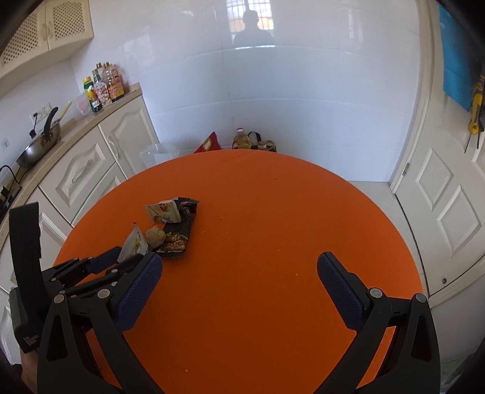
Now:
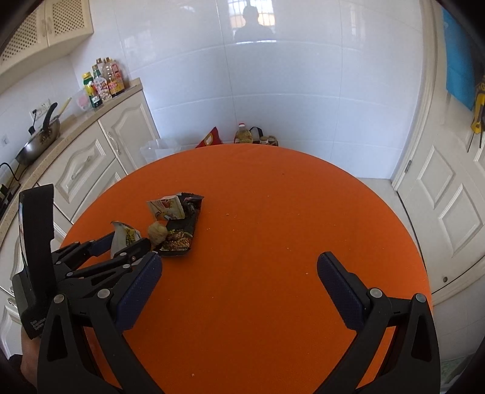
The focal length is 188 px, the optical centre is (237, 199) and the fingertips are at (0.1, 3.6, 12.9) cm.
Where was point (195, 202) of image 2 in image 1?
[190, 206]
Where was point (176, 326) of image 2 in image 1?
[172, 325]
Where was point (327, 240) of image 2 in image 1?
[317, 243]
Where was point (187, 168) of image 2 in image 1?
[183, 174]
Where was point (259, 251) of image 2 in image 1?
[252, 252]
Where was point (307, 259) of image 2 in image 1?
[298, 261]
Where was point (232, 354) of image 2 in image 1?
[225, 352]
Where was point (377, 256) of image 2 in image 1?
[367, 258]
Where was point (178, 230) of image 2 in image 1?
[174, 232]
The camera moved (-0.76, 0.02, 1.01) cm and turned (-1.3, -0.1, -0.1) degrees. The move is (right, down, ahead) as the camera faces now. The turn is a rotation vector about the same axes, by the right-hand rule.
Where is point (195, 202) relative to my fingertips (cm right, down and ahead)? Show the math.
In image 1: (190, 206)
Lens distortion: small
Corrected for the turn = (190, 206) rotated by (1.3, 0.1, 0.1) degrees = (190, 202)
Disparity in x = 190 - 195 = -5 px, too small to triangulate
Estimated depth: about 23.0 cm
Right of the camera: about -5.3 cm
Down from the camera: about 0.3 cm
From the fingertips = (right, down, depth) - fingertips = (-5.3, 0.3, 23.0) - (0.1, 3.6, 12.9) = (-5.4, -3.3, 10.1) cm
Is that point where the fingertips would close? no
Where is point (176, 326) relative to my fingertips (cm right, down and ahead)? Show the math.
In image 1: (172, 325)
Lens distortion: too large to triangulate
Estimated depth: about 14.1 cm
Right of the camera: about -5.8 cm
Down from the camera: about 12.2 cm
From the fingertips = (right, down, depth) - fingertips = (-5.8, 12.2, 14.1) - (0.1, 3.6, 12.9) = (-5.9, 8.6, 1.2) cm
Is that point where the fingertips would close? no
